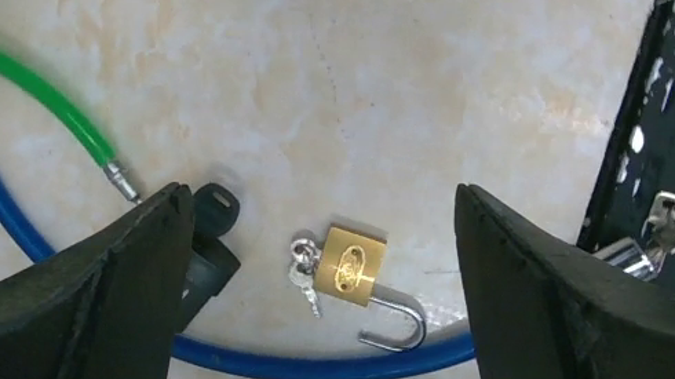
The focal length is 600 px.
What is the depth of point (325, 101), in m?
0.32
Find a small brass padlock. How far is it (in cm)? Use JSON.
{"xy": [351, 251], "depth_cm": 31.0}
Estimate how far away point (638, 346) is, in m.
0.06
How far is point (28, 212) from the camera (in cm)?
35.3
